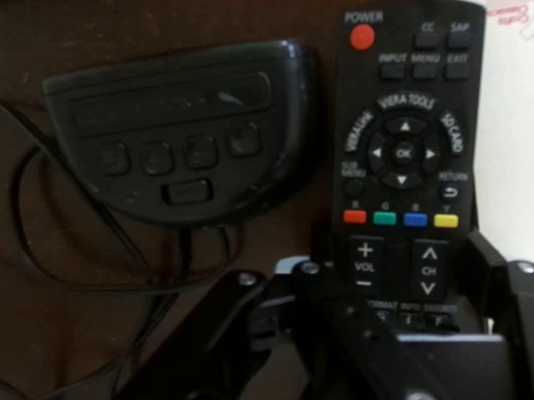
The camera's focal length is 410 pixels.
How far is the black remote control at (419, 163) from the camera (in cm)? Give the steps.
Real span ≈ 4.7 cm
Endpoints: (335, 160), (472, 165)
Apparent span = sqrt((472 - 335)^2 + (165 - 160)^2) = 137 px
Depth = focal length * real span / apparent span = 410 * 4.7 / 137 = 14.1 cm
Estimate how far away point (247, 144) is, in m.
0.13
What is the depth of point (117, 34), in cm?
17.8
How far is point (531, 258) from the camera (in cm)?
16.4
